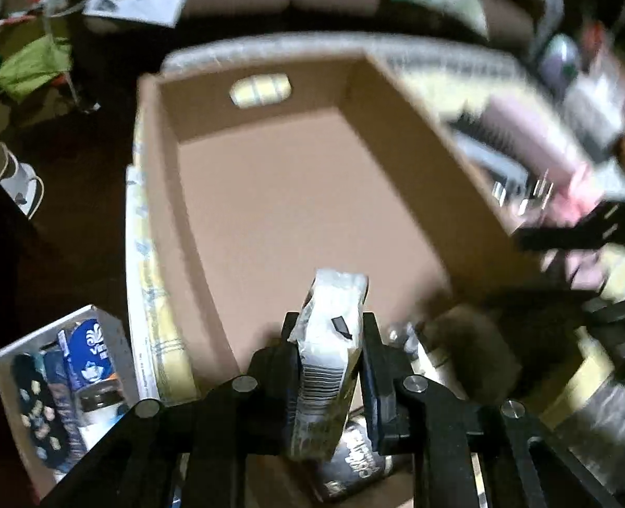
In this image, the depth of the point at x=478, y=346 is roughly 187 mm.
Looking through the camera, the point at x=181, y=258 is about 165 mm away.
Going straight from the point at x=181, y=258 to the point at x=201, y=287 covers 45 mm.
